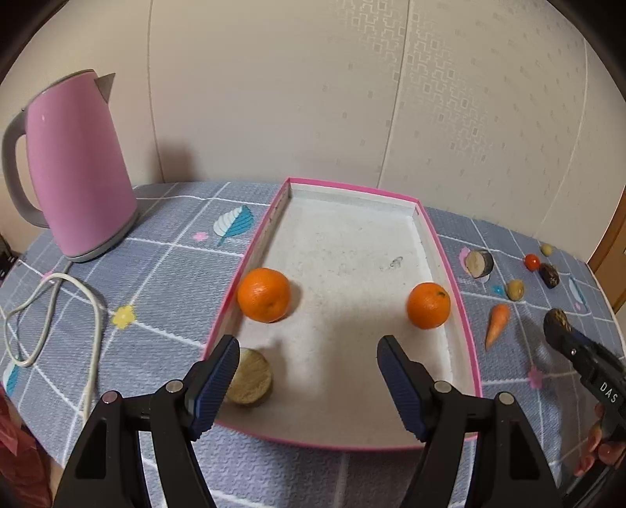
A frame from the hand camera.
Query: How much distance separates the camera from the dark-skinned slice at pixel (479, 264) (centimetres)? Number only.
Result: 22.9
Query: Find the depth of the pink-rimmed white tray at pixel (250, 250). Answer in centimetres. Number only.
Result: 20.5
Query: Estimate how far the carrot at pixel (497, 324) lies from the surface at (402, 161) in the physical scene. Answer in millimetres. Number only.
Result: 263
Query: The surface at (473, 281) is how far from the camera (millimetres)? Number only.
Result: 237
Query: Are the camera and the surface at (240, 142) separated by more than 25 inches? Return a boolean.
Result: false
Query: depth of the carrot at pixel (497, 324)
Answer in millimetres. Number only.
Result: 179
